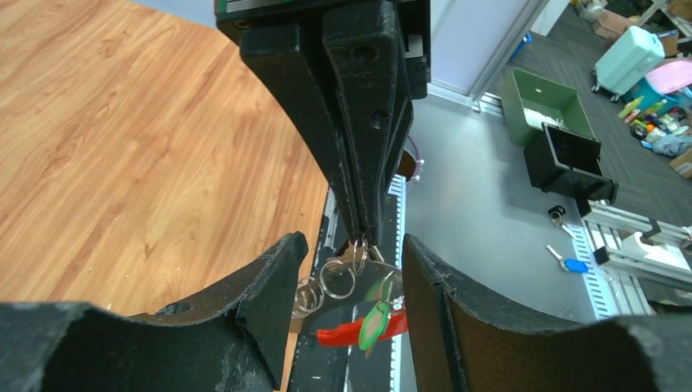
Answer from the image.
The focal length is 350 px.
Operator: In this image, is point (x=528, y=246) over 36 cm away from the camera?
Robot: Yes
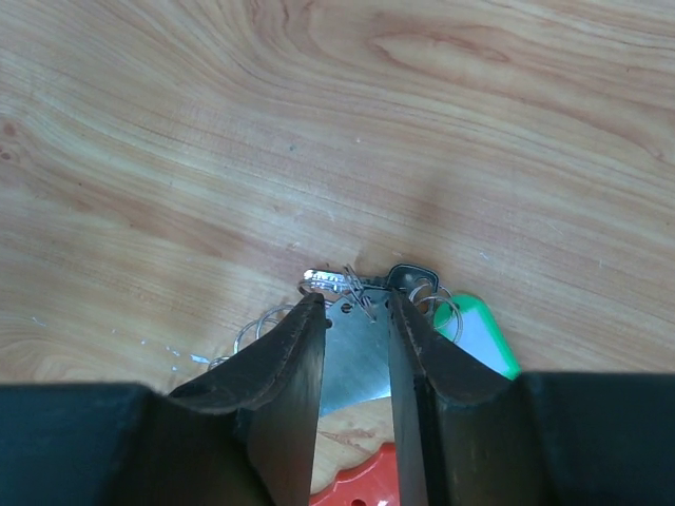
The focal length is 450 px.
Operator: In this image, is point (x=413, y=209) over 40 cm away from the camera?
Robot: No
